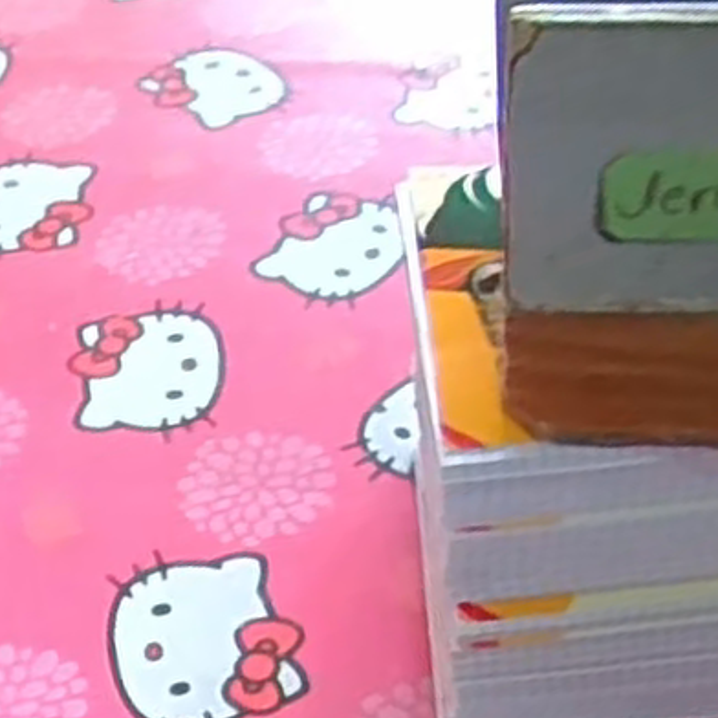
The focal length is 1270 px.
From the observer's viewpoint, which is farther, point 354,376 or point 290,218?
point 290,218

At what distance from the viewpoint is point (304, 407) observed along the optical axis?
0.591 metres

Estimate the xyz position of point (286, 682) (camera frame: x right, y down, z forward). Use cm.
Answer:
(-2.8, 12.6, 49.1)

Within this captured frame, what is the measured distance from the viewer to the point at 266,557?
0.531 meters

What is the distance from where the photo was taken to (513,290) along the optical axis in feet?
1.434

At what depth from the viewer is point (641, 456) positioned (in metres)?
0.413

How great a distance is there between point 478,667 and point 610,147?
7.29 inches

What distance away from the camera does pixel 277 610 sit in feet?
1.683

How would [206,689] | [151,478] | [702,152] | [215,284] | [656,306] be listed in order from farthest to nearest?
1. [215,284]
2. [151,478]
3. [206,689]
4. [656,306]
5. [702,152]

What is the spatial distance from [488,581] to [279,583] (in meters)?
0.116

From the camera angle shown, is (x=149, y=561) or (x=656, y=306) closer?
(x=656, y=306)

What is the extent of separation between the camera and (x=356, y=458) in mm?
567

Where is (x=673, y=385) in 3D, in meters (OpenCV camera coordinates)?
(0.107, 0.009, 0.428)

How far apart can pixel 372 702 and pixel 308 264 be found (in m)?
0.258

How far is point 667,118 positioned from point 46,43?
0.550 metres

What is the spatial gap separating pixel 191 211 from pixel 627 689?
368 mm

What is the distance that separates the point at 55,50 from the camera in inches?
32.47

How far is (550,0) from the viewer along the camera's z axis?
379mm

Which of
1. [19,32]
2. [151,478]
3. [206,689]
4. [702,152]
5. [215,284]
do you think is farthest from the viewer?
[19,32]

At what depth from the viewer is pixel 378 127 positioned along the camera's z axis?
73.8 centimetres

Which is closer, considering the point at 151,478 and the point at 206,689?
the point at 206,689

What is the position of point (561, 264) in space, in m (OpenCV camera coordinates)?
(0.068, -0.031, 0.427)

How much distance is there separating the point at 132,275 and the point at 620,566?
32.9 centimetres
